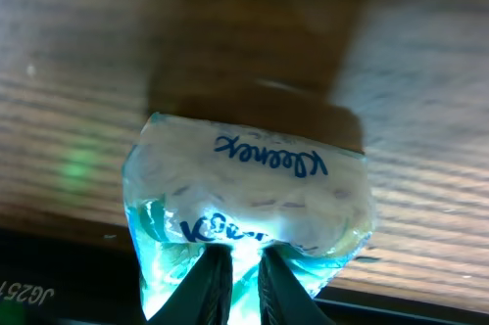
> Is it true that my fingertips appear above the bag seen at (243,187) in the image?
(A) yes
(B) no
B
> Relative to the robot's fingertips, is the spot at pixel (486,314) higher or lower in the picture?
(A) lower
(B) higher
A
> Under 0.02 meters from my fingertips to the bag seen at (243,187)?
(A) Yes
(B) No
B
